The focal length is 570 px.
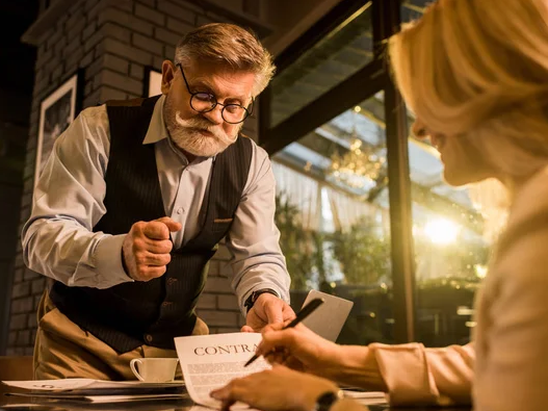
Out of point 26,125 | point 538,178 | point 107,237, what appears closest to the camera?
point 538,178

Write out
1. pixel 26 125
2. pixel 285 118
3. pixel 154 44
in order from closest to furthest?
pixel 154 44
pixel 285 118
pixel 26 125

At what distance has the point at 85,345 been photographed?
1.25 m

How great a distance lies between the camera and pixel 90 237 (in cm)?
118

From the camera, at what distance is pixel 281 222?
13.6ft

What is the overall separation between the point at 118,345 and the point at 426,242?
7.53 feet

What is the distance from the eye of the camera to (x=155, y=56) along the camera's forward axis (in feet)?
10.5

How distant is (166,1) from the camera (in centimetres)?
334

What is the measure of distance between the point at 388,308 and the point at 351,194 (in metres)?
0.88

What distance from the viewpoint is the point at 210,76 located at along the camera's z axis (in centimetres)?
146

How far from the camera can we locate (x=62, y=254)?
3.88 ft

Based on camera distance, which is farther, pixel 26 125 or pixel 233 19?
pixel 26 125

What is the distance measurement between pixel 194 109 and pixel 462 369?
922 millimetres

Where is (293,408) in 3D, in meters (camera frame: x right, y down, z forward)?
(0.02, 0.20, 0.55)

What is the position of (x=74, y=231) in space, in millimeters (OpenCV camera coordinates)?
(-424, 55, 1215)

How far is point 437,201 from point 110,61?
6.45 ft

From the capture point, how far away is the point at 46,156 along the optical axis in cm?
324

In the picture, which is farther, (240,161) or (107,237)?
(240,161)

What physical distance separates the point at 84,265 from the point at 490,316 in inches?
34.8

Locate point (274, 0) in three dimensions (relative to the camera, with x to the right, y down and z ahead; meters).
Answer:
(0.00, -1.39, 3.91)

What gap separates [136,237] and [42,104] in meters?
2.79

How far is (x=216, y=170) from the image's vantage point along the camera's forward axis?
5.04 ft

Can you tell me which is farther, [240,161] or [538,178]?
[240,161]
